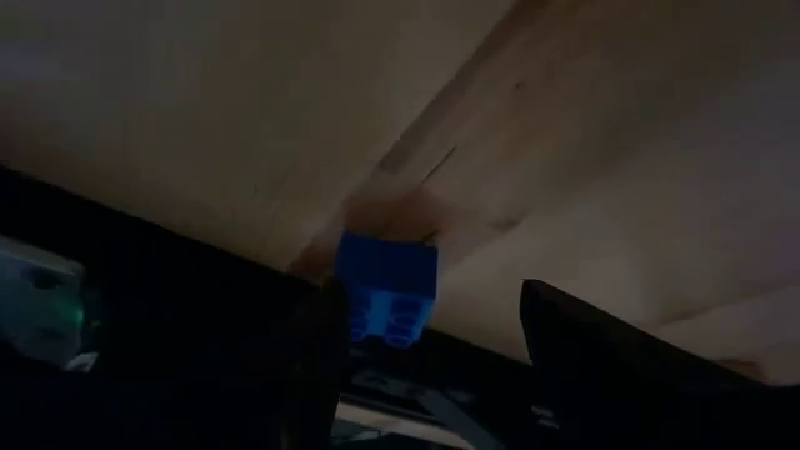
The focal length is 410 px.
how far to strafe and how far to raise or lower to aim at the small blue brick
Use millimetres.
Answer: 16 mm to the left, 1 mm up
Along the line the hand is pointing, how far ahead of the fingertips does the small blue brick lie (millimetres)?
Answer: 18 mm
